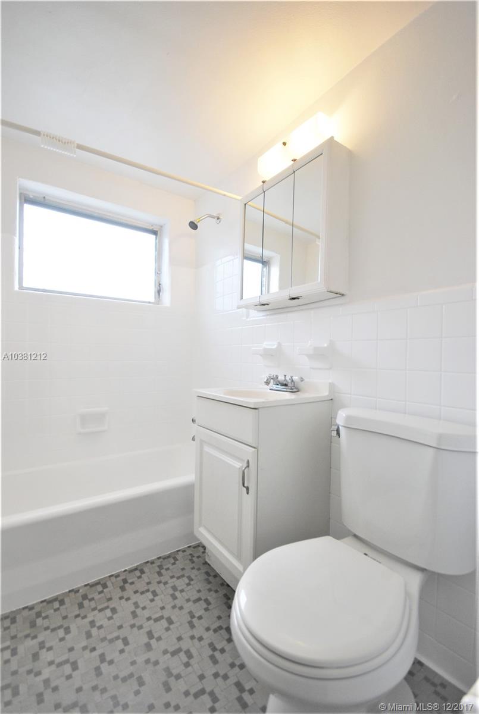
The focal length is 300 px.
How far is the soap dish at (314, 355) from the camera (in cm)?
134.0
